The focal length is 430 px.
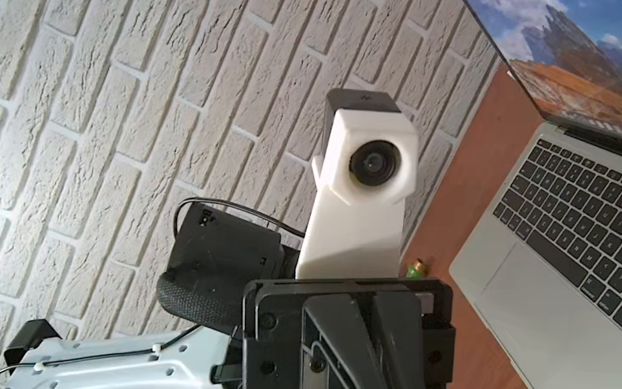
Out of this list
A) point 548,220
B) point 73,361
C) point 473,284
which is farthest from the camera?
point 473,284

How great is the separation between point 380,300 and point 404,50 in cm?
64.9

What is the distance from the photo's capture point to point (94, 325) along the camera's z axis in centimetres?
78.8

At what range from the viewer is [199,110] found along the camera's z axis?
0.747 m

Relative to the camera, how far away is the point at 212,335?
1.087ft

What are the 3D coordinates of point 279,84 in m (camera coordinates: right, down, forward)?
(-0.045, -0.166, 0.750)

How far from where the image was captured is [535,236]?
1.455ft

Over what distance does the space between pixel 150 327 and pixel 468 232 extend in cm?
57.6

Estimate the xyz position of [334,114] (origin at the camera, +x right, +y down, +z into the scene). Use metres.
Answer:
(0.011, -0.030, 0.184)

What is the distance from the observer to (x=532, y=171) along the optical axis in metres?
0.495

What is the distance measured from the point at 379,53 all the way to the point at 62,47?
48.2 cm

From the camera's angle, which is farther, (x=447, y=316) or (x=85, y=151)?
(x=85, y=151)

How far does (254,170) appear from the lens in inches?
30.35

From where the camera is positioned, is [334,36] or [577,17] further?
[334,36]

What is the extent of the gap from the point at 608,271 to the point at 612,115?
0.124m

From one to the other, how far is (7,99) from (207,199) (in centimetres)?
31.5

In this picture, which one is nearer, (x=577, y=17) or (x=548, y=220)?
(x=577, y=17)

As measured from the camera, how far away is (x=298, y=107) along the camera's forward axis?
75.8 cm

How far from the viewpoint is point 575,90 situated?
368 millimetres

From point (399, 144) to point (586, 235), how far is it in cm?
30.9

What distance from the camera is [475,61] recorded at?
766 millimetres

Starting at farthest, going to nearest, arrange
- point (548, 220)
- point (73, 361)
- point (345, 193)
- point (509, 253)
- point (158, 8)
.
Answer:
point (158, 8), point (509, 253), point (548, 220), point (73, 361), point (345, 193)

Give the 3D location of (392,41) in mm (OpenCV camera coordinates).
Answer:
(143, -240, 751)
